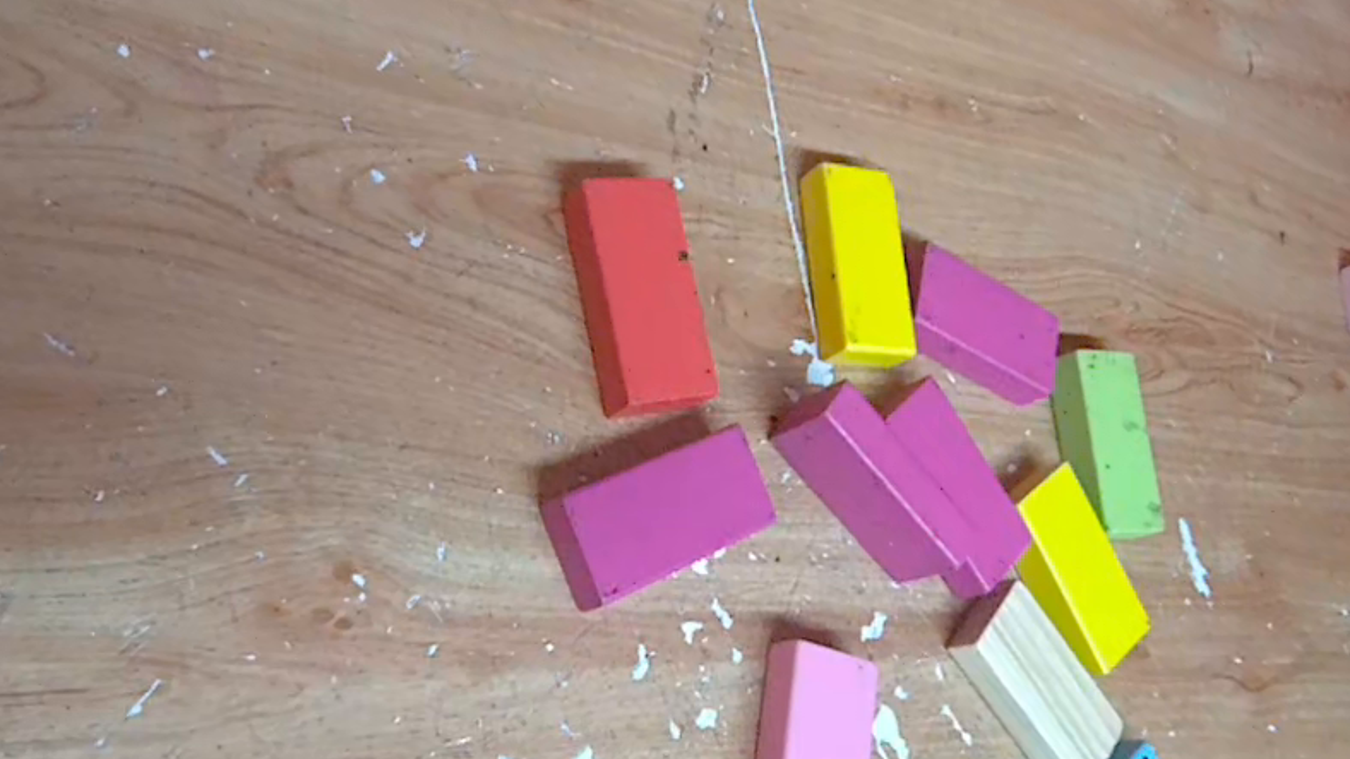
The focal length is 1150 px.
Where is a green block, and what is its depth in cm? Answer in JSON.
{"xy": [1100, 417], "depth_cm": 39.0}
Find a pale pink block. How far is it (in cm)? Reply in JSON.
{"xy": [814, 753], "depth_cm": 30.8}
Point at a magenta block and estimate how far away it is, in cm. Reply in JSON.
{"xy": [689, 502], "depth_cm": 30.3}
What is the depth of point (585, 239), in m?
0.311
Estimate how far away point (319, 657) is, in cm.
26.4
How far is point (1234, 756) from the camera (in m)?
0.410
